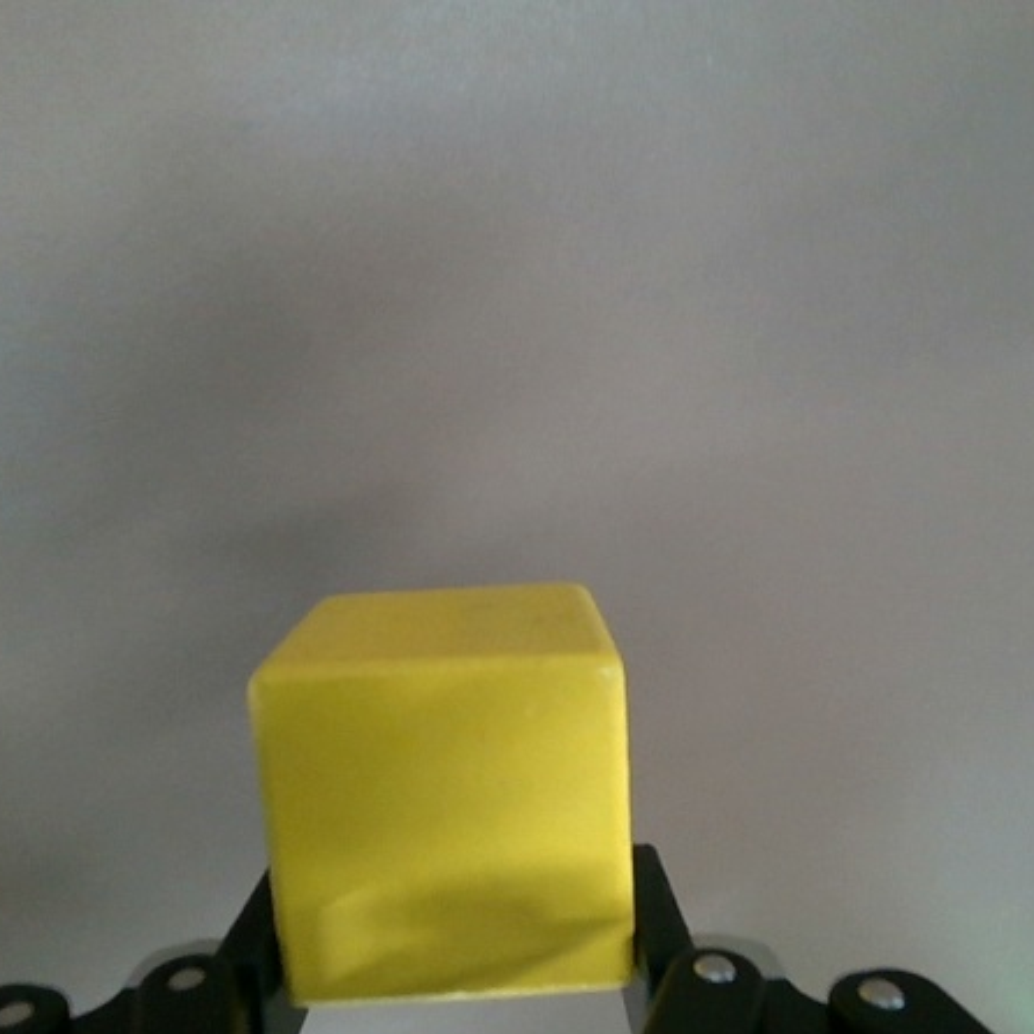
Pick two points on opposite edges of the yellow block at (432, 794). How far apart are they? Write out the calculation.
Real size ≈ 4.7 cm
Opposite edges: (264, 804), (628, 783)
Size in the image = √((628 − 264)² + (804 − 783)²) = 365 px
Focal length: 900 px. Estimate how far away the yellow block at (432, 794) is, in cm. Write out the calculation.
Distance = focal length × real size / size in the image = 900 × 4.7 / 365 = 11.6 cm
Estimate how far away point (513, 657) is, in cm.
11.4
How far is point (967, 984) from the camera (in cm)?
46.2
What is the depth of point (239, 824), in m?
0.369
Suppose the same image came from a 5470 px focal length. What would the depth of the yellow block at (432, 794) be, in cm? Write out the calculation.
Distance = focal length × real size / size in the image = 5470 × 4.7 / 365 = 70.4 cm
